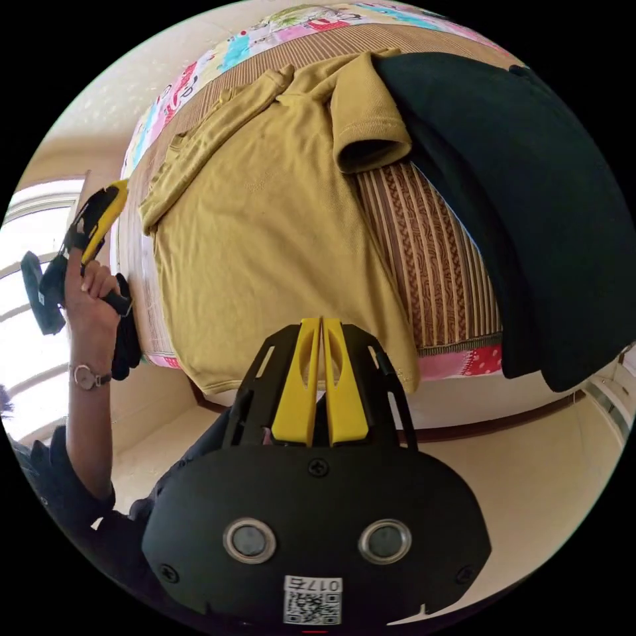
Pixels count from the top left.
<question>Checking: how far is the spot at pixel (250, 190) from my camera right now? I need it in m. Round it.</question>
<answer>Approximately 0.21 m</answer>
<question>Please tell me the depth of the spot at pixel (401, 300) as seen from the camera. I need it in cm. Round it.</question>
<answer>Approximately 18 cm</answer>
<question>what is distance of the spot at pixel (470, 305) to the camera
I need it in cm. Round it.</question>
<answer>Approximately 16 cm</answer>
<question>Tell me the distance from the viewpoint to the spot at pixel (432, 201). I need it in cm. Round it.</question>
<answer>Approximately 15 cm</answer>
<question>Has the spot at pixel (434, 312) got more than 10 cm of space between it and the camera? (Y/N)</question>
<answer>Y</answer>
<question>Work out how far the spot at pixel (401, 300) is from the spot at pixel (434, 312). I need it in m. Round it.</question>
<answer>Approximately 0.04 m</answer>
